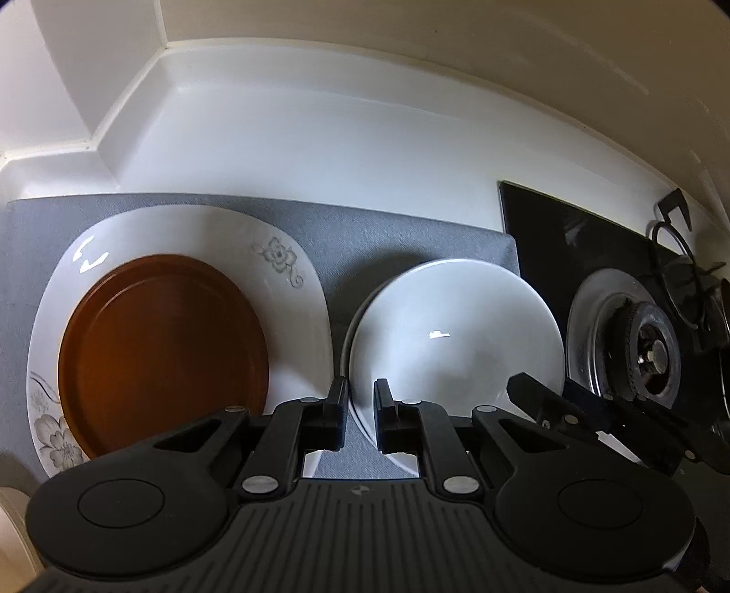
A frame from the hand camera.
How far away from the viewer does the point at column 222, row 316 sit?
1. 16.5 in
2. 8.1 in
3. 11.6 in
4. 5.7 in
2
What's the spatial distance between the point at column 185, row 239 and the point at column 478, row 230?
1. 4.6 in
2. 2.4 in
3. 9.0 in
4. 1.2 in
3
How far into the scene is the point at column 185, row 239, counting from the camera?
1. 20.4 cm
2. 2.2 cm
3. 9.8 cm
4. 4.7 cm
1
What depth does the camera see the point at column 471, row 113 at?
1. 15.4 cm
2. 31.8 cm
2
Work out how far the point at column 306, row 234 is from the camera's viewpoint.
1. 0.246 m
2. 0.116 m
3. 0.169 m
1
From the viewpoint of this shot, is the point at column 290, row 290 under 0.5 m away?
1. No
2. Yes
2
